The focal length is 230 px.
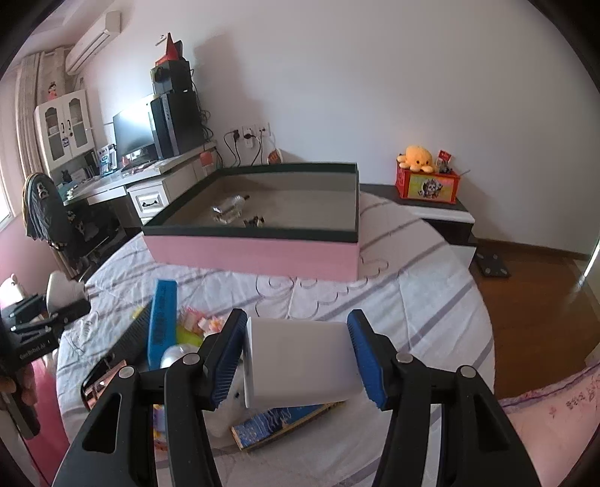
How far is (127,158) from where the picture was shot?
1.412 m

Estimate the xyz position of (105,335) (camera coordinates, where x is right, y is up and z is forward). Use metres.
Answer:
(-0.217, -0.091, 0.186)

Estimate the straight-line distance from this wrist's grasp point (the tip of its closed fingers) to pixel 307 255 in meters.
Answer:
0.102

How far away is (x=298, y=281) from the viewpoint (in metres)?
0.239

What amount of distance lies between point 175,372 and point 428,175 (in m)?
1.215

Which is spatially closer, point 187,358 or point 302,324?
point 187,358

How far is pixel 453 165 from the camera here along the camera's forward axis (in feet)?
3.460

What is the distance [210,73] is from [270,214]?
1.312 meters

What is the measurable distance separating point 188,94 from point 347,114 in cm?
90.6

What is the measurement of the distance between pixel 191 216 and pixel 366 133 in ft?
3.630

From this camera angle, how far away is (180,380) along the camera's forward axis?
0.199ft

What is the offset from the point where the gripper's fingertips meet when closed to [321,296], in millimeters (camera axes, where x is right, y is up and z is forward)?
(23, -1, 89)

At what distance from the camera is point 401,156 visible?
102.0 centimetres

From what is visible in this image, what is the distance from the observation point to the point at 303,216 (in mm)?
344

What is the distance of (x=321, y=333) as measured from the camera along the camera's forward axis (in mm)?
99

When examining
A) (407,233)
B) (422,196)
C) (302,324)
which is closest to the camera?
(302,324)

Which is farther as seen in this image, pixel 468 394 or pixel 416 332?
pixel 416 332

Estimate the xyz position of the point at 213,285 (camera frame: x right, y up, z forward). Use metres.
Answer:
(-0.091, -0.032, 0.247)

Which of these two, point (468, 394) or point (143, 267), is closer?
point (468, 394)

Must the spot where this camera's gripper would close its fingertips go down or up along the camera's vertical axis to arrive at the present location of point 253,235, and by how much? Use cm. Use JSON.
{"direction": "up", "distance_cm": 5.8}

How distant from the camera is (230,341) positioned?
8.6 centimetres

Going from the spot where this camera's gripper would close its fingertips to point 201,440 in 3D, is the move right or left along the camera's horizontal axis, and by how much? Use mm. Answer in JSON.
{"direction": "left", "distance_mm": 25}

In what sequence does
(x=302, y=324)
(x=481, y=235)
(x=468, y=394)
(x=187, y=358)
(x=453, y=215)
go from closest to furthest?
(x=468, y=394) → (x=187, y=358) → (x=302, y=324) → (x=453, y=215) → (x=481, y=235)

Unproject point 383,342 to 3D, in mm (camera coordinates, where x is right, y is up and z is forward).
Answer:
(35, -34, 84)

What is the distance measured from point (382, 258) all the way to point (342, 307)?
0.087 metres

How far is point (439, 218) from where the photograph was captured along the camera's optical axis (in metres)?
0.915

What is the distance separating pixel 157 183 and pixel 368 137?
3.658 ft
